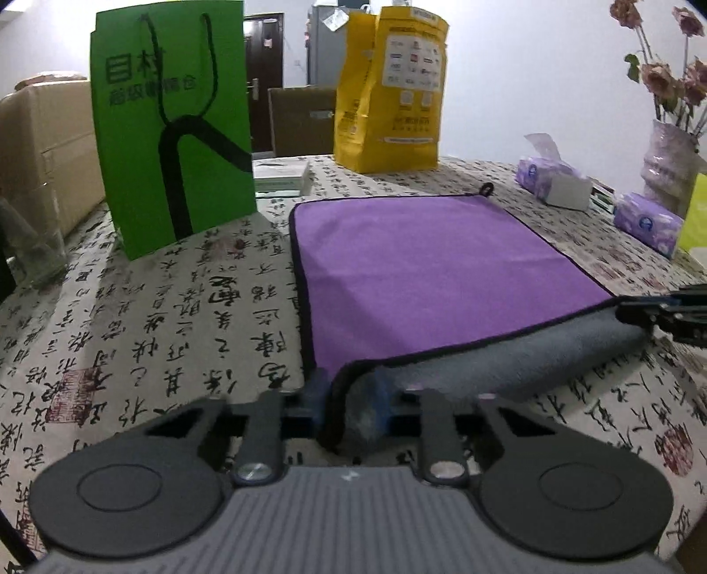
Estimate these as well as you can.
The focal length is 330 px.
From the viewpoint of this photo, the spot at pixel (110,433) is 13.6 centimeters away.
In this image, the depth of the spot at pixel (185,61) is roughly 24.1 centimeters.
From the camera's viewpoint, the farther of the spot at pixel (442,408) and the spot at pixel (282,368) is the spot at pixel (282,368).
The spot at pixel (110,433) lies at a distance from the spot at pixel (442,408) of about 17.4 centimeters.
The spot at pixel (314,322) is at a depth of 22.0 centimeters.
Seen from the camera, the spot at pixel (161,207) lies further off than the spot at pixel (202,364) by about 11.3 centimeters.
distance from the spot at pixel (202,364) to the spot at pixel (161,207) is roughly 20.7 centimeters
